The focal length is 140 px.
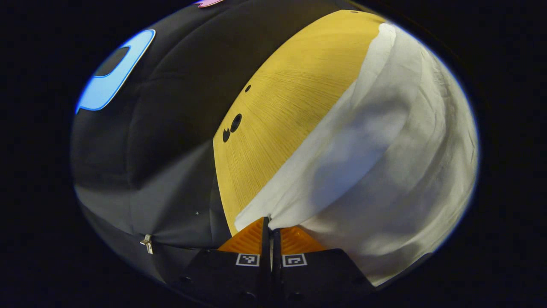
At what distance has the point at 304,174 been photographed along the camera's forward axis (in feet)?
0.42

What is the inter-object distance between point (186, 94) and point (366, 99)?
0.41m

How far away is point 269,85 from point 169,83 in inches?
10.58

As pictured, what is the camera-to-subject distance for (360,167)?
3.61 inches

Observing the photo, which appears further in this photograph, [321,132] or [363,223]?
[321,132]

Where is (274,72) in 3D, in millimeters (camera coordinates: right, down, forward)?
(3, -237, 281)

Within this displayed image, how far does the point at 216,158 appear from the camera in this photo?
0.37 metres

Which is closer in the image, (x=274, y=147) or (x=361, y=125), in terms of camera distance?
(x=361, y=125)

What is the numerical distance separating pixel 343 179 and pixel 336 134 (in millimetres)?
44

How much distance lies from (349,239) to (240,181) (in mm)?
195

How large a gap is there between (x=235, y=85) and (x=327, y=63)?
31.5 centimetres

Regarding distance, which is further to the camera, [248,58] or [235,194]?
[248,58]

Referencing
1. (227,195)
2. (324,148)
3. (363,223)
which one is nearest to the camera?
(363,223)

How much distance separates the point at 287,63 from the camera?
9.89 inches

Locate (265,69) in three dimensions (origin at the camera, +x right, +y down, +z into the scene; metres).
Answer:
(-0.022, -0.294, 0.332)

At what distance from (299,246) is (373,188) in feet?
0.25

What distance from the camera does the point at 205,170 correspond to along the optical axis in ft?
1.52

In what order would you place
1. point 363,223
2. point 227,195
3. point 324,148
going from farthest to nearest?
1. point 227,195
2. point 324,148
3. point 363,223

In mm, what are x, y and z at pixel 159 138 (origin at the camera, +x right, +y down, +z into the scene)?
(-349, -63, 311)

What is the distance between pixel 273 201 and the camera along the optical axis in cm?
14.8

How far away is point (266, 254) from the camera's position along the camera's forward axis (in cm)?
7.2

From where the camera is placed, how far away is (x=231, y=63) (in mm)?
301

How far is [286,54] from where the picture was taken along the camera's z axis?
0.28 meters
